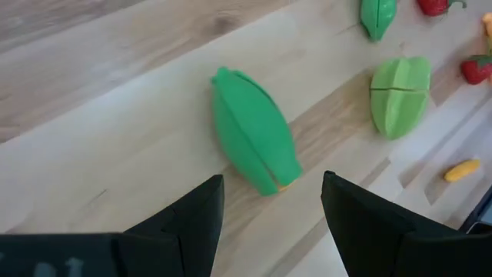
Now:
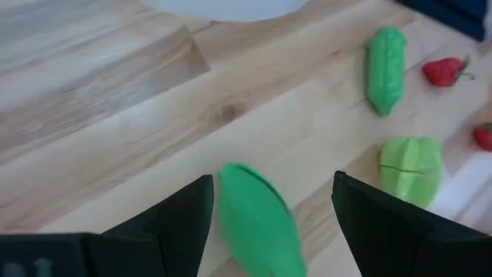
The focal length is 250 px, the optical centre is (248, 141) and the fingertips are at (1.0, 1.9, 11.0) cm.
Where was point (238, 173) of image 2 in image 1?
[235, 79]
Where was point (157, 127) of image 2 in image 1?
[148, 33]
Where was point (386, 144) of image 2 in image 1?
[377, 69]
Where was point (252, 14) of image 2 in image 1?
out of view
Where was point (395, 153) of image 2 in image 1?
[386, 75]
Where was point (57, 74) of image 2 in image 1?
out of view
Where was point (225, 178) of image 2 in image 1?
[221, 83]
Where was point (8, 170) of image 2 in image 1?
out of view
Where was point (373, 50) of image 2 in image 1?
out of view
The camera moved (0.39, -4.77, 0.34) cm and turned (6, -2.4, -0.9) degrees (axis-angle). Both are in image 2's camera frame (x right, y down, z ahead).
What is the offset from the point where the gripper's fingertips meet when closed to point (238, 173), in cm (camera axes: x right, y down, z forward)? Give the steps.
Same point in image 1: (235, 79)
Lens distortion: small
Corrected for the turn = (235, 79) rotated by (-6, 2.4, 0.9) degrees = (246, 106)
Disparity in y = 106 − 173 = -67 px
Pixels from centre = 106 − 141 = -35 px
Depth = (focal length × move down − pixels from centre × move ahead) / disparity = (250 × (-4.77) − (-35) × 0.34) / (-67) = (-1192.5 − (-11.9)) / (-67) = -1180.6 / (-67) = 17.6 cm
Right of the camera = (x − centre x) × depth / focal length = (238 − 248) × 17.6 / 250 = -0.7 cm
Down from the camera = (y − centre y) × depth / focal length = (173 − 141) × 17.6 / 250 = 2.3 cm
From the fingertips = (right, down, depth) − fingertips = (-0.7, 2.3, 17.6) − (1.0, 1.9, 11.0) = (-1.7, 0.4, 6.6) cm
If I closed now, would that point be between the fingertips? no
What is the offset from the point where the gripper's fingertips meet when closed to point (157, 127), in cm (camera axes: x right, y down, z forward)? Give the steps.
Same point in image 1: (148, 33)
Lens distortion: small
Corrected for the turn = (148, 33) rotated by (-6, 2.4, 0.9) degrees = (165, 63)
Disparity in y = 63 − 127 = -64 px
Pixels from centre = 63 − 141 = -78 px
Depth = (focal length × move down − pixels from centre × move ahead) / disparity = (250 × (-4.77) − (-78) × 0.34) / (-64) = (-1192.5 − (-26.52)) / (-64) = -1165.98 / (-64) = 18.2 cm
Right of the camera = (x − centre x) × depth / focal length = (157 − 248) × 18.2 / 250 = -6.6 cm
Down from the camera = (y − centre y) × depth / focal length = (127 − 141) × 18.2 / 250 = -1.0 cm
From the fingertips = (right, down, depth) − fingertips = (-6.6, -1.0, 18.2) − (1.0, 1.9, 11.0) = (-7.6, -2.9, 7.2) cm
If I closed now, would that point be between the fingertips? no
